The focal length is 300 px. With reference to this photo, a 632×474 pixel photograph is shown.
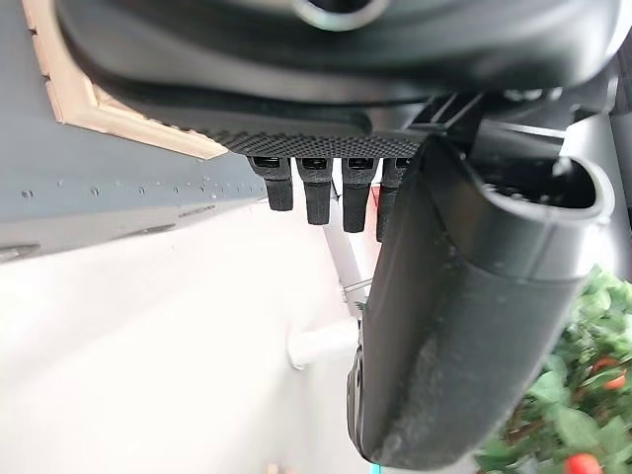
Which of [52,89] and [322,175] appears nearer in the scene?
[322,175]

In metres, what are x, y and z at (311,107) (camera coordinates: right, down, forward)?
(-0.004, -0.025, 0.054)

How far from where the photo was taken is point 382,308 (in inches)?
2.77

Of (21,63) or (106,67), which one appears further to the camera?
(21,63)

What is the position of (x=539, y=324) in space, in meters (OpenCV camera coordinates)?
(0.035, 0.013, 0.050)

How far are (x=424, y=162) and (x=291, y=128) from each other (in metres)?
0.03

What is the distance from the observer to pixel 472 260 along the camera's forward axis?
0.05m

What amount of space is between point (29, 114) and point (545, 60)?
555mm

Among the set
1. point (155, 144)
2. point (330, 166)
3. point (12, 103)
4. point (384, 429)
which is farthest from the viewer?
point (155, 144)

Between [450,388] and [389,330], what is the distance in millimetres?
16

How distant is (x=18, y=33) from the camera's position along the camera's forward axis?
14.93 inches

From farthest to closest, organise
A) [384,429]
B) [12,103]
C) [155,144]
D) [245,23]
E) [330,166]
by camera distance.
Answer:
[155,144] > [12,103] > [330,166] > [384,429] > [245,23]

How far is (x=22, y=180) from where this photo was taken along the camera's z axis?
1.167 ft

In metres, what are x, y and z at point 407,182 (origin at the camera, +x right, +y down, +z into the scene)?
(0.016, -0.013, 0.062)

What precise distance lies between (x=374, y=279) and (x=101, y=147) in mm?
569

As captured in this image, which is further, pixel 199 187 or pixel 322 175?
pixel 199 187

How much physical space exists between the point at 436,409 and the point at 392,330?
19mm

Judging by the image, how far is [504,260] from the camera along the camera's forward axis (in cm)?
4.6

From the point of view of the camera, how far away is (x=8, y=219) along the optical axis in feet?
1.09

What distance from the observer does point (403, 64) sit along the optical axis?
0.05 m

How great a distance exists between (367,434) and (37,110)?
0.55 m

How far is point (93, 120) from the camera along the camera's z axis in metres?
0.42

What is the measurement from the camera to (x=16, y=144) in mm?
357
